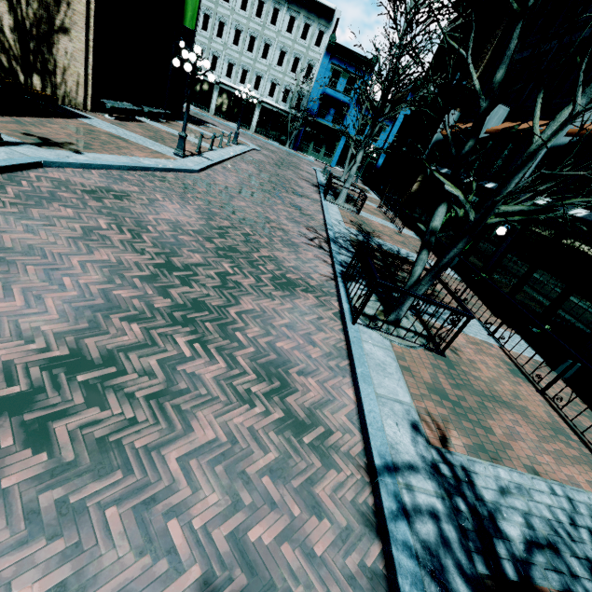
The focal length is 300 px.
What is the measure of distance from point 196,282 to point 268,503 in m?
3.62

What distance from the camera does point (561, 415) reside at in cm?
589

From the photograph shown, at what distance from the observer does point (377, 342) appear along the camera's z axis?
554 cm

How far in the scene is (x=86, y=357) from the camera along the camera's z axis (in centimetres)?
327

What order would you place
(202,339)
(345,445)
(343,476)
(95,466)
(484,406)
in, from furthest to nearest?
(484,406) → (202,339) → (345,445) → (343,476) → (95,466)

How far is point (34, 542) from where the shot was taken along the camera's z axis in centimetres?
201

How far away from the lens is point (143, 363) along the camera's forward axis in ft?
11.4

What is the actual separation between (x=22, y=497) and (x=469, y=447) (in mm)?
4875

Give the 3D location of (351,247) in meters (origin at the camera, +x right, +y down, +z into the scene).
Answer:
(1.87, -1.65, 10.15)

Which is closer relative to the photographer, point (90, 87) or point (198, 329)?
point (198, 329)

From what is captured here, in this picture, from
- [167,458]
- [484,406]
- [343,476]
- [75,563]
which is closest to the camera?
[75,563]

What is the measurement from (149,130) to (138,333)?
14.3 m

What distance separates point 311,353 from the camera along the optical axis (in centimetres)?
478

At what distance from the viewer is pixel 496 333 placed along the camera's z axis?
8375 mm

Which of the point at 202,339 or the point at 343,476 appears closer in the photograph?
the point at 343,476

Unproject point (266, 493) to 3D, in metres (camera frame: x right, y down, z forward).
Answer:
(-0.28, 1.85, 2.79)

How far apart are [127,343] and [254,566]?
2.65 metres

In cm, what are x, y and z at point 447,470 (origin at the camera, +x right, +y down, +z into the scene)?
(185, 212, 363)

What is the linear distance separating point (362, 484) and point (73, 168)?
30.0 feet

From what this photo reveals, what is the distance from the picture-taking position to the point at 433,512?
3102mm

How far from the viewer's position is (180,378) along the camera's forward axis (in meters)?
3.50

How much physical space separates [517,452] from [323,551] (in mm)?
3582

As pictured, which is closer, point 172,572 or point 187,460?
point 172,572
